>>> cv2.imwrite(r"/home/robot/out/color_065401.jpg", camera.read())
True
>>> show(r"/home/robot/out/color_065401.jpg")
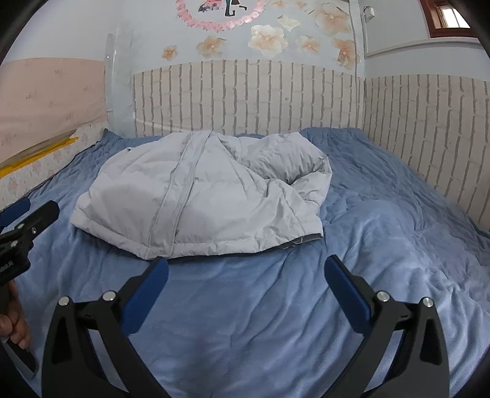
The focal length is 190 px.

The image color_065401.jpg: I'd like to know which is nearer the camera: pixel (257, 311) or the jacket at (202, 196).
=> pixel (257, 311)
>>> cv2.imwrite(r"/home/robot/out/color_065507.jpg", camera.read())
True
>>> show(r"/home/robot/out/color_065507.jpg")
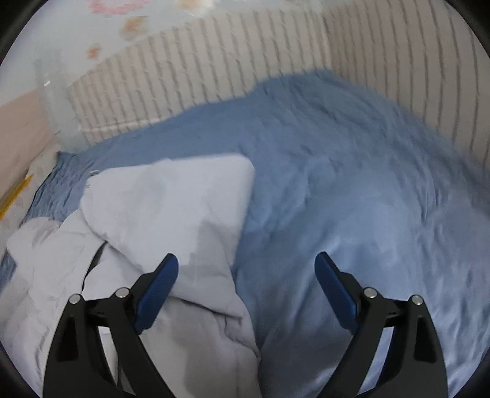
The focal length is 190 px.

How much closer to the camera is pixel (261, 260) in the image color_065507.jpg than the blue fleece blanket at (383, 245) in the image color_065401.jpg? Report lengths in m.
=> 0.039 meters
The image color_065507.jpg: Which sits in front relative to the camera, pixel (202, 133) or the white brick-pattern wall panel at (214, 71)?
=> pixel (202, 133)
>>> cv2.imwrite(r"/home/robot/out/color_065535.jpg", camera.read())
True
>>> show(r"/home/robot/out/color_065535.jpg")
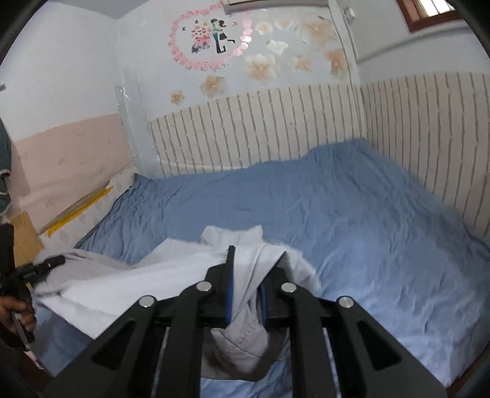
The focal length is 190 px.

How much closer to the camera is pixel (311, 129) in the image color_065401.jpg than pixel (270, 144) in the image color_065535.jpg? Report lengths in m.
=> 0.233 meters
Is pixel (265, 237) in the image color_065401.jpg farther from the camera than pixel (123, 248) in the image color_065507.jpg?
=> yes
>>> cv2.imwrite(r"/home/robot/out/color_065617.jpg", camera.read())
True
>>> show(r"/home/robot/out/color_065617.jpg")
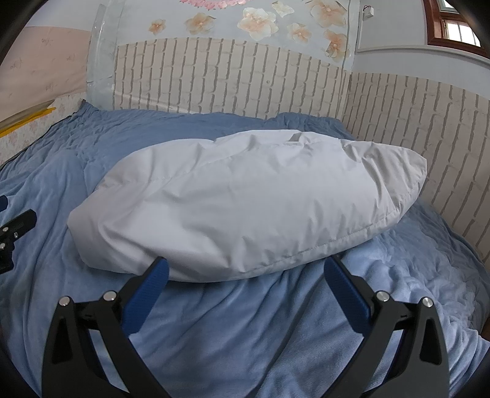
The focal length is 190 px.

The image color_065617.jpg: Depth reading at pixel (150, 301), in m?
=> ~0.078 meters
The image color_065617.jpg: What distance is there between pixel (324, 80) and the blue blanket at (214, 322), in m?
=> ~1.553 meters
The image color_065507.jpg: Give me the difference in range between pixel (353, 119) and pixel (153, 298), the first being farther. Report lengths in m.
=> ~0.420 meters
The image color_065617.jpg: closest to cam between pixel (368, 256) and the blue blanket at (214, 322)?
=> the blue blanket at (214, 322)
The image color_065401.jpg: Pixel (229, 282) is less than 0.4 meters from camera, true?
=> yes
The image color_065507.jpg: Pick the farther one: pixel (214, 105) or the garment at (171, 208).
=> pixel (214, 105)
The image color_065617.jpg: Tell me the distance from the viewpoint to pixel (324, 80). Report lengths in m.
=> ~1.129 meters
